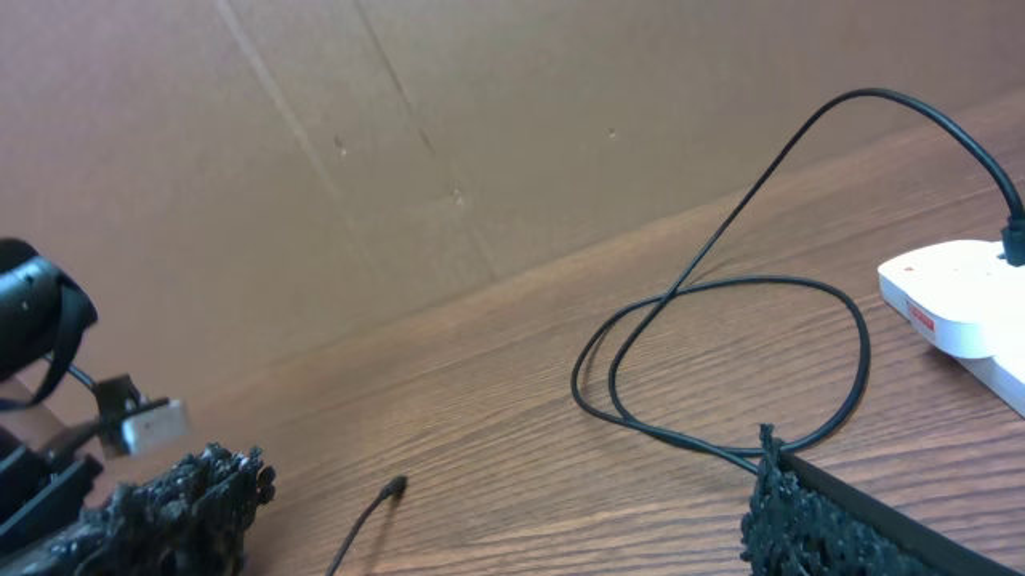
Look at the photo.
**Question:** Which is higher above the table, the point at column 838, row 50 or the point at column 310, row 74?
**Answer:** Of the point at column 838, row 50 and the point at column 310, row 74, the point at column 310, row 74 is higher.

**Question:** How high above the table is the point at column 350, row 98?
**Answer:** Relative to the table, the height of the point at column 350, row 98 is 26.6 cm.

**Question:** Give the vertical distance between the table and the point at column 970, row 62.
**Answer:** The point at column 970, row 62 is 4.0 cm above the table.

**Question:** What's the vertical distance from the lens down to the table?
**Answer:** The lens's height over the table is 25.0 cm.

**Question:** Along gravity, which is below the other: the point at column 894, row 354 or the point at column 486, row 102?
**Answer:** The one that's lower is the point at column 894, row 354.

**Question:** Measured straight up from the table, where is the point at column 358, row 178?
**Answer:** The point at column 358, row 178 is 18.4 cm above the table.

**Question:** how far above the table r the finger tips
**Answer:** The tool tip's height over the table is 18.4 cm.

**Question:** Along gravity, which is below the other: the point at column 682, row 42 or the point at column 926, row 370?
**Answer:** Of the point at column 682, row 42 and the point at column 926, row 370, the point at column 926, row 370 is lower.

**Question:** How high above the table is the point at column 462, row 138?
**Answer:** Measured up from the table, the point at column 462, row 138 is at 17.5 cm.

